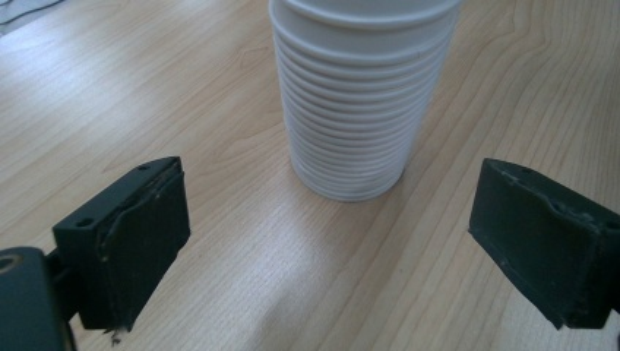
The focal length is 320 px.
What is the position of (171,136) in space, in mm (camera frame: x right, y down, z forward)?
(-95, -27, 216)

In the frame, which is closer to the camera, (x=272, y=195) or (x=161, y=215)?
(x=161, y=215)

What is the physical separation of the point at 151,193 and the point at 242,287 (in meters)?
0.103

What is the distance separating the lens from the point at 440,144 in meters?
0.206

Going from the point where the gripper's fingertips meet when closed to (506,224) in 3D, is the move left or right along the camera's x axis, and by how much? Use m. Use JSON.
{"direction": "right", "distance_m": 0.038}

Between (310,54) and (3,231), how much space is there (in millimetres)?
205

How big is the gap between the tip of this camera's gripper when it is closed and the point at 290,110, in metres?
0.053

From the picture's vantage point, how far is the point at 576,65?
0.796ft

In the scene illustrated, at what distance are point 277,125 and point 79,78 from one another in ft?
0.562

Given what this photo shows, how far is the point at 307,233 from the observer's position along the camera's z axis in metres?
0.176

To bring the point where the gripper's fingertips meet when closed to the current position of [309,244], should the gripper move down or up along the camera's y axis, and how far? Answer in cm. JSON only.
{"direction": "down", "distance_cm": 3.5}

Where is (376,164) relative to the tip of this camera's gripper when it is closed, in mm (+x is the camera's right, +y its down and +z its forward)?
(23, -7, 45)

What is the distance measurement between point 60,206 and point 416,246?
209 mm

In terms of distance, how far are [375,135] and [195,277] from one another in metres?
0.116

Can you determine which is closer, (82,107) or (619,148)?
(619,148)

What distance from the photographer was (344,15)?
0.314 feet

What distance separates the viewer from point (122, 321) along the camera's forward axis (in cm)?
6.4

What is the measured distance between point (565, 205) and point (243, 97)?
0.208 meters

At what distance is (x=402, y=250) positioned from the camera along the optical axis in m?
0.169

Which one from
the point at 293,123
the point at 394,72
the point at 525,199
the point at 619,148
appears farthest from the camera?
the point at 619,148

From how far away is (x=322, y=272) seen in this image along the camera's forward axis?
0.164 meters

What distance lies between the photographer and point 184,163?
0.204 metres

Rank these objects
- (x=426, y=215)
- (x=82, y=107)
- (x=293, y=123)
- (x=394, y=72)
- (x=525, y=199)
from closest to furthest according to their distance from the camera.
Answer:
(x=525, y=199) < (x=394, y=72) < (x=293, y=123) < (x=426, y=215) < (x=82, y=107)

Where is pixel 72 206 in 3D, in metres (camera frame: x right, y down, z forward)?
(-0.143, 0.019, 0.189)

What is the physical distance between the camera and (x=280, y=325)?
0.151 m

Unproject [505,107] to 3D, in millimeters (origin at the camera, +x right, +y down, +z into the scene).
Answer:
(137, -48, 221)

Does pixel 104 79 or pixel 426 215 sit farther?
pixel 104 79
